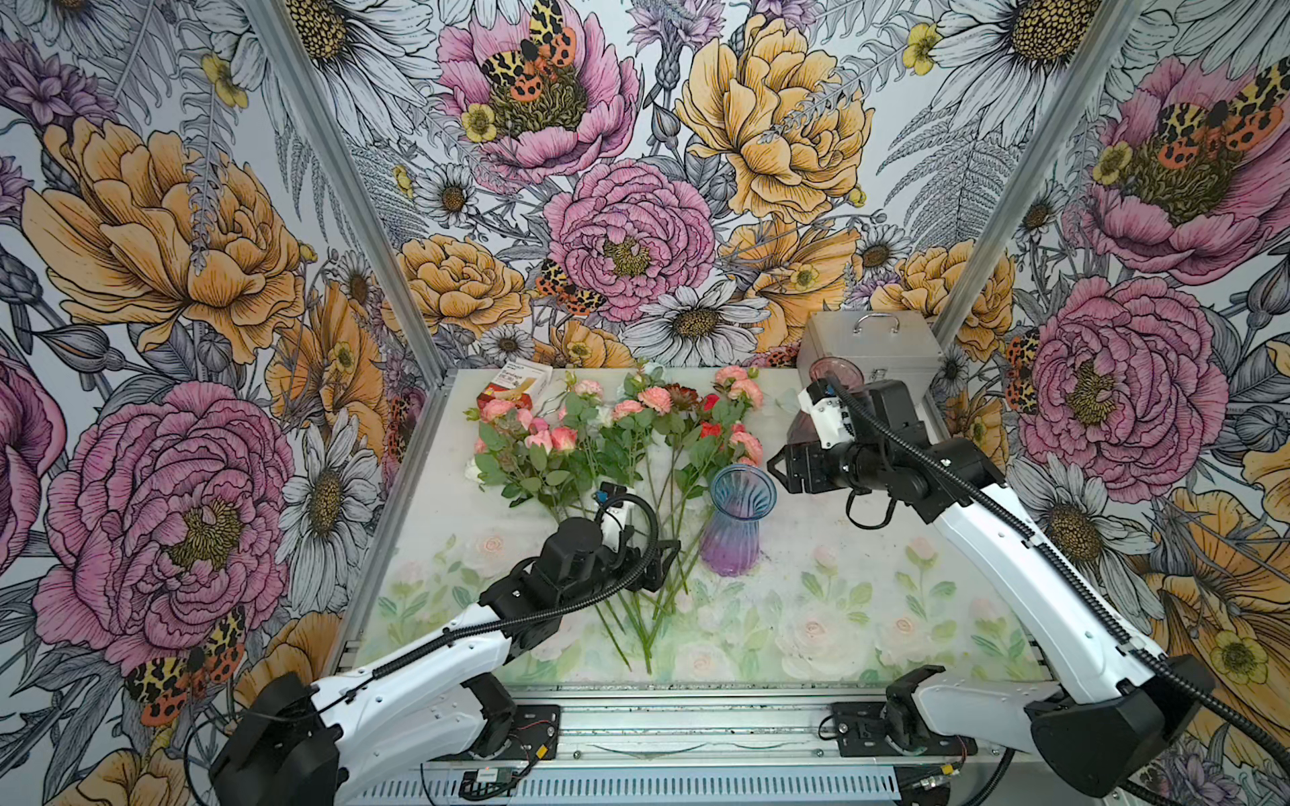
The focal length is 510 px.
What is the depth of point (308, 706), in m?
0.44
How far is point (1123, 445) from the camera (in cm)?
74.2
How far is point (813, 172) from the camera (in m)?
0.92
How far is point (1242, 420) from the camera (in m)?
0.59
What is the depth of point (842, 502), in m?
1.02
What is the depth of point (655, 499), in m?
1.00
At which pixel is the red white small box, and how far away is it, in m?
(521, 381), 1.165 m
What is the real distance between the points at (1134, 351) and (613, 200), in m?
0.85
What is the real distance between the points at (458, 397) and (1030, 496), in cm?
118.9
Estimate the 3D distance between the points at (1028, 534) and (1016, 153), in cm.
77.2
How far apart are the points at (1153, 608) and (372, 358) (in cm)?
133.6
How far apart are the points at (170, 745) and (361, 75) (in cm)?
94.1
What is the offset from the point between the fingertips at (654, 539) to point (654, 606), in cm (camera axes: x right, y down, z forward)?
-0.1, 13.3, 7.5
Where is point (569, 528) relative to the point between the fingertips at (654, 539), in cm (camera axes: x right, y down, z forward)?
-10.2, -5.6, -17.8
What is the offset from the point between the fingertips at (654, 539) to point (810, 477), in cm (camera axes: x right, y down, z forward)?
19.9, -11.6, -15.3
